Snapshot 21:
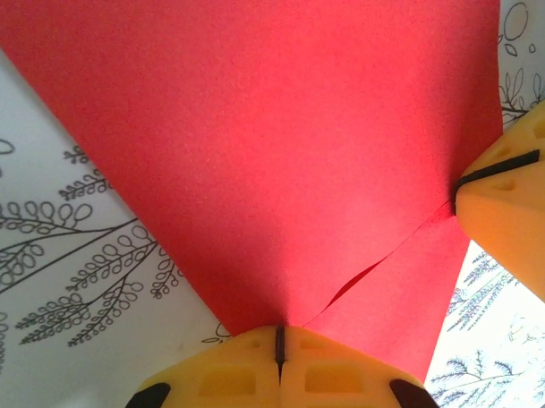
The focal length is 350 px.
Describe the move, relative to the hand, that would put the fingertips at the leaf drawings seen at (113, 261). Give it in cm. left 3, up 3, back 1
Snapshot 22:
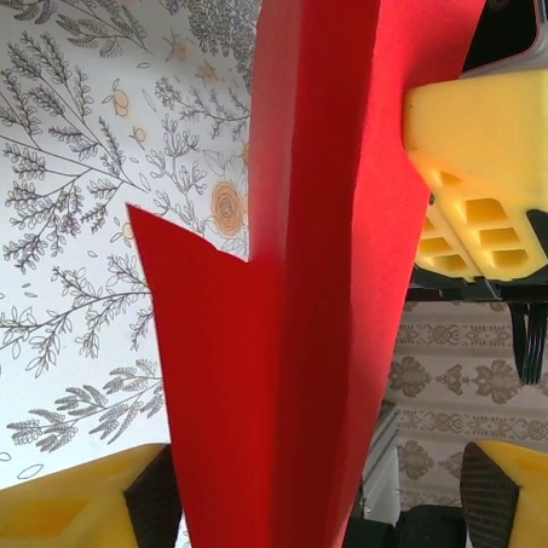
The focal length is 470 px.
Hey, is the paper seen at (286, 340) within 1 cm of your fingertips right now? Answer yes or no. no
